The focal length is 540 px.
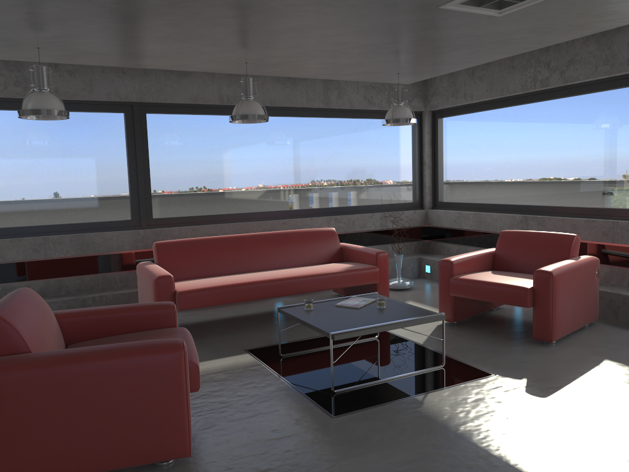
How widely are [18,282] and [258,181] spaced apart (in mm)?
3071

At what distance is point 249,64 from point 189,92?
1.52 metres

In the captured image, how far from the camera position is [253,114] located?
5.15 meters

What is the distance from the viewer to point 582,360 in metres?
4.34

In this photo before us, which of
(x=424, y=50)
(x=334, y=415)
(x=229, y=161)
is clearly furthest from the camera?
(x=229, y=161)

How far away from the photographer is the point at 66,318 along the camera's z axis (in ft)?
11.8

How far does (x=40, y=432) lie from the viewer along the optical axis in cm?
268

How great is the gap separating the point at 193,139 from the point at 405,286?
330 cm

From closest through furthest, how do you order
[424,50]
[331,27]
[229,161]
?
[331,27], [424,50], [229,161]

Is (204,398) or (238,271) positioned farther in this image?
(238,271)

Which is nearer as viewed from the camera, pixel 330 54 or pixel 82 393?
pixel 82 393

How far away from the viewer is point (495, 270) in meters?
5.80

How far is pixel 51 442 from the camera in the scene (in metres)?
2.70

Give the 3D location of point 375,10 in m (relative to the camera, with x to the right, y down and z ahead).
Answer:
(0.42, -1.54, 3.74)

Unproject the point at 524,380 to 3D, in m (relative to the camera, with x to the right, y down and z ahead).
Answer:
(1.53, 1.05, 3.97)

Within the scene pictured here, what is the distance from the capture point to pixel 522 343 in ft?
15.8

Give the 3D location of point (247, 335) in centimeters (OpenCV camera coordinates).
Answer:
(-66, 97, 535)

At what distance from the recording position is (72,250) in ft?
20.1

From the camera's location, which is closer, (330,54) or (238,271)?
(330,54)

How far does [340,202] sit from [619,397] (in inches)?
189

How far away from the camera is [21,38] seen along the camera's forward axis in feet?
13.6

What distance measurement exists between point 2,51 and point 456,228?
586 centimetres

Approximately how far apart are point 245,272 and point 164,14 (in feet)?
10.3
